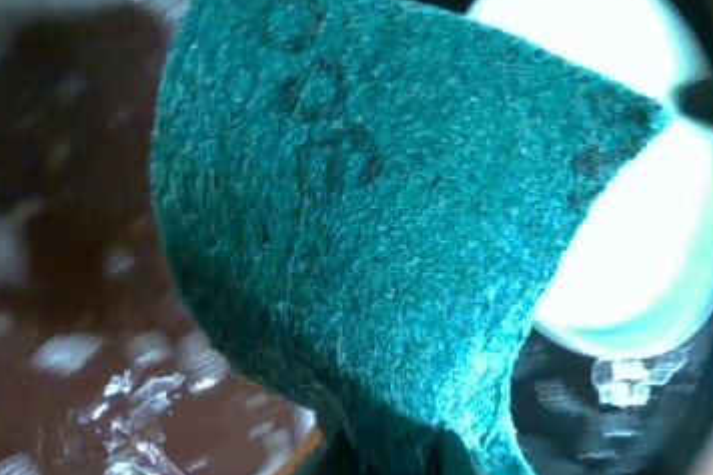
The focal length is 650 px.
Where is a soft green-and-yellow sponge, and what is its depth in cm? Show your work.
Position in the image: (349, 215)
Edge pixels: (333, 431), (440, 11)
Apparent span = sqrt((440 - 333)**2 + (431 - 11)**2) = 433 px
Real span ~ 5.8 cm
Distance from the camera = focal length * real span / apparent span = 650 * 5.8 / 433 = 8.7 cm
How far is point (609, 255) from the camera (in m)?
0.336
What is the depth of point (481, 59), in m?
0.085
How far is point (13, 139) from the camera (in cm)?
17.2
